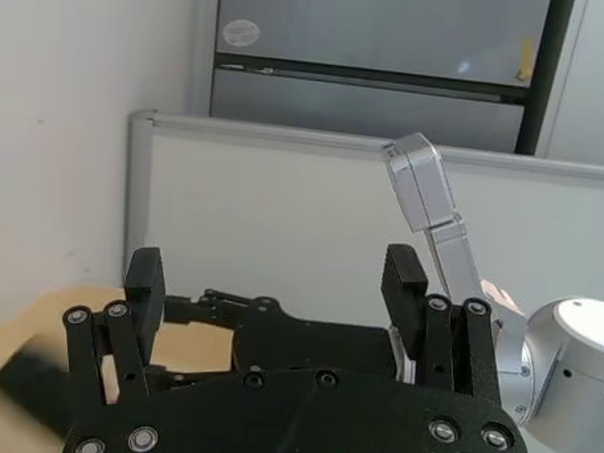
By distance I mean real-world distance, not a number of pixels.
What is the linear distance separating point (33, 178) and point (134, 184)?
0.761 ft

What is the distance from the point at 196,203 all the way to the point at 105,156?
148mm

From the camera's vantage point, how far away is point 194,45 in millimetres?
935

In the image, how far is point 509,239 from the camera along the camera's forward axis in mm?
748

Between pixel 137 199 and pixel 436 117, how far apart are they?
53.9cm

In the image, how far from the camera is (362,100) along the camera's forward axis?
3.104ft

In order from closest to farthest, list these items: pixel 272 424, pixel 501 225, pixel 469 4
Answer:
pixel 272 424 → pixel 501 225 → pixel 469 4

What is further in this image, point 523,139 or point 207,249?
point 523,139

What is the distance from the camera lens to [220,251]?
0.78 m

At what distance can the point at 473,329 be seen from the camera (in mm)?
150

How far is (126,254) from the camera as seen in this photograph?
30.88 inches

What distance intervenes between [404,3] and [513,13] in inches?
7.13

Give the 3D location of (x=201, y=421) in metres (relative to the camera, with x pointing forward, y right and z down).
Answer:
(0.108, -0.021, 0.041)

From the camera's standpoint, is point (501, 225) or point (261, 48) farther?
point (261, 48)

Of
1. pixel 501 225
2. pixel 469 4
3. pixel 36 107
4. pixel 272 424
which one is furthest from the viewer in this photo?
pixel 469 4

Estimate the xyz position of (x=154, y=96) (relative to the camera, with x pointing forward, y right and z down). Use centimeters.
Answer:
(80.5, -23.2, -20.5)

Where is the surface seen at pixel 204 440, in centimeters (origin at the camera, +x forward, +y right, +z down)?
(10.5, -2.0, 4.3)

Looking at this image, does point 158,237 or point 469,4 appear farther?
point 469,4

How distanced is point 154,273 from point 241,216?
1.982ft

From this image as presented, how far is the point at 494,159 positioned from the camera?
0.72 metres

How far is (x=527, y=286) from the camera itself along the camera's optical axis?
0.77 metres

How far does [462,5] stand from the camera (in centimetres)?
89.3

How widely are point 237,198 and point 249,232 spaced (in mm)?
54
